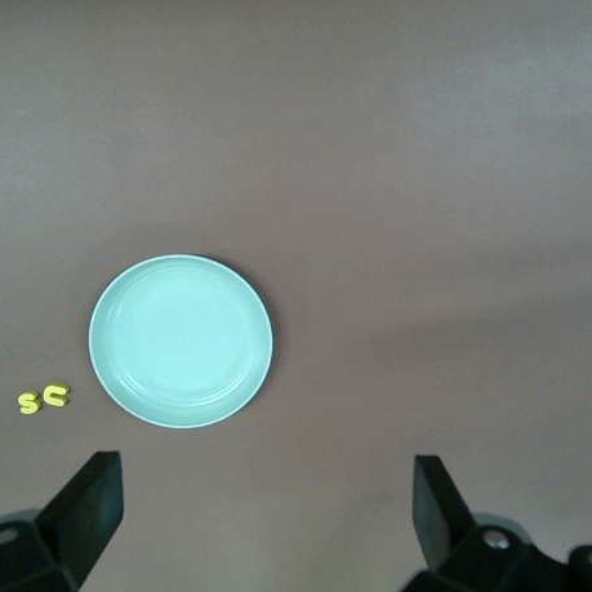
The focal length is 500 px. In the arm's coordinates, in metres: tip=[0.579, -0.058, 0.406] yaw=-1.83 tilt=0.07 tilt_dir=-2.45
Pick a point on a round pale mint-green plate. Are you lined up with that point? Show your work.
Round pale mint-green plate: at (179, 326)
Spot straight below the gripper: (270, 281)
Offset right in the image ≈ -0.103 m
Offset up in the image ≈ -0.049 m
Image right, in the arm's axes = (cos(yaw), sin(yaw)) = (cos(-1.83), sin(-1.83)) = (-0.256, -0.967)
Image up, in the arm's axes = (-sin(yaw), cos(yaw)) = (0.967, -0.256)
Move = offset right × image right + offset up × image up = -0.103 × (-0.256, -0.967) + (-0.049) × (0.967, -0.256) = (-0.021, 0.112) m
New position = tip + move = (0.579, -0.058) + (-0.021, 0.112) = (0.558, 0.054) m
Length of the move = √((-0.021)² + 0.112²) = 0.114 m
Lined up (within 0.02 m)? 0.114 ≥ 0.02, so no
